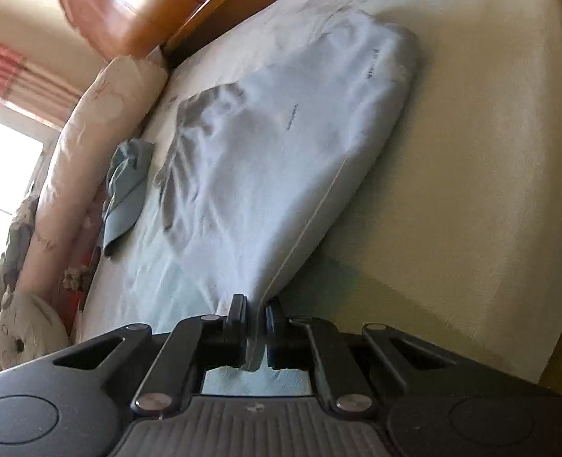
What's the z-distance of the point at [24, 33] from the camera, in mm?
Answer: 1646 mm
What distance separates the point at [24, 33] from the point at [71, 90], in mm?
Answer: 659 mm
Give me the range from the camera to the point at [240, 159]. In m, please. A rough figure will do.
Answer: 0.23 m
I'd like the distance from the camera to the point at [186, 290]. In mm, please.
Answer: 286 mm
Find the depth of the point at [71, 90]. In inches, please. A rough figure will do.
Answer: 76 in
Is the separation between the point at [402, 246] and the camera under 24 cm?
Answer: yes
